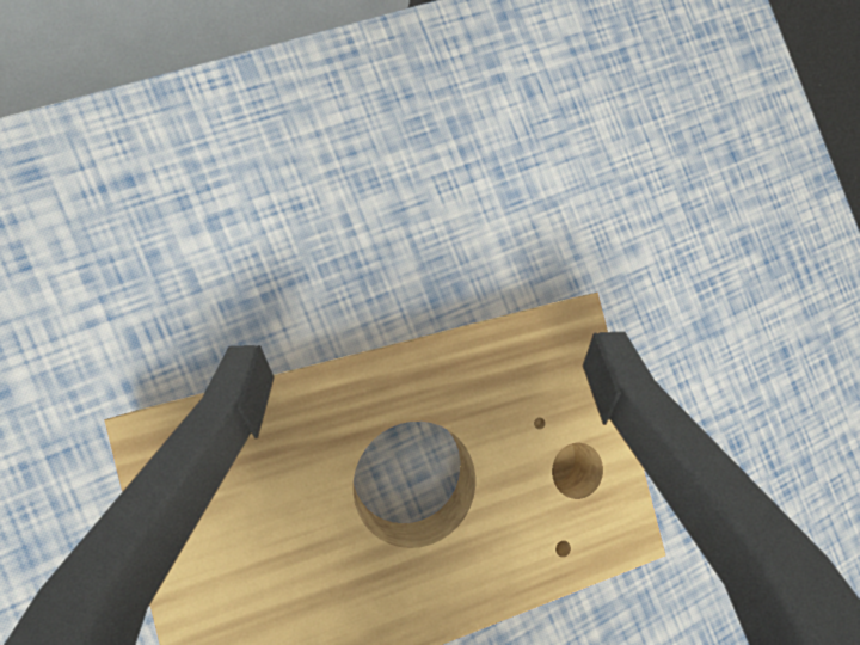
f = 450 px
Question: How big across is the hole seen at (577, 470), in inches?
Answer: 0.9

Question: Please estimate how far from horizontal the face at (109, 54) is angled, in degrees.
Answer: 90

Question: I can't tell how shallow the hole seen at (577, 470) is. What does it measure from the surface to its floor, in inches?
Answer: 0.9

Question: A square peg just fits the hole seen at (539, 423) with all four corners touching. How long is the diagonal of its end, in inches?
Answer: 0.2

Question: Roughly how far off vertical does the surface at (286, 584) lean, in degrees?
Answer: 90

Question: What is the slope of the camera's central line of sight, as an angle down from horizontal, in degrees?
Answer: 79

